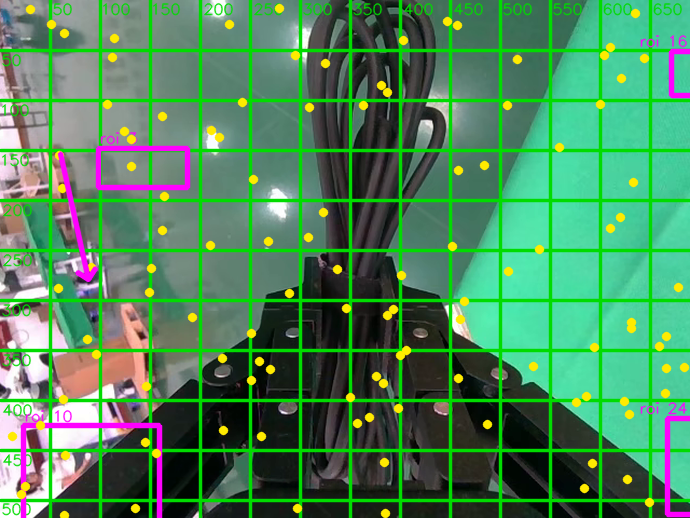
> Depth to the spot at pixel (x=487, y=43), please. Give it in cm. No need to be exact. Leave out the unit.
37
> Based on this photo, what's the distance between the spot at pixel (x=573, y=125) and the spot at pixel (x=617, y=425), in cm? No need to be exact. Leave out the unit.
24
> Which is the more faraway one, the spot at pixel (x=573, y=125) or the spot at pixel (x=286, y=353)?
spot at pixel (x=573, y=125)
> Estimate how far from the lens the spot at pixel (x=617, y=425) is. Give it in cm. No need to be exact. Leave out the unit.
38
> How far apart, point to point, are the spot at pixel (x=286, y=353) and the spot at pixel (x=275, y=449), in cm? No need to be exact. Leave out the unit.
3
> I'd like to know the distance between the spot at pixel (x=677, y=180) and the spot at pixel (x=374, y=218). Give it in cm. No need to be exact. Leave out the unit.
26
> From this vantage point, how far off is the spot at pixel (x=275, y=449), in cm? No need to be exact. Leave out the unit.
8
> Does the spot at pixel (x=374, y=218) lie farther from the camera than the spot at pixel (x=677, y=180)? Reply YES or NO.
NO
